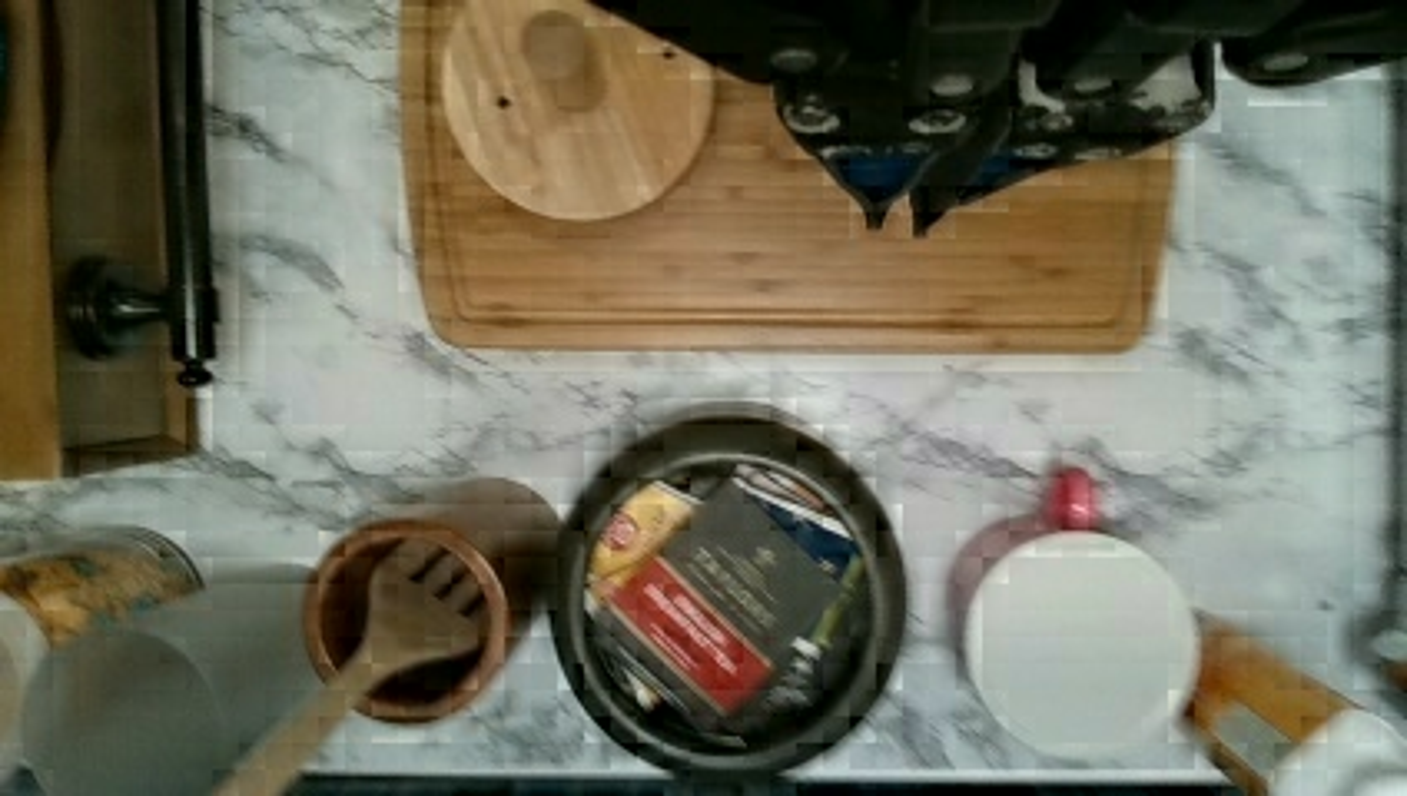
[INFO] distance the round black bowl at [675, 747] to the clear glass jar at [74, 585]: 0.307 m.
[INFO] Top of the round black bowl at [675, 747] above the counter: 0.144 m.
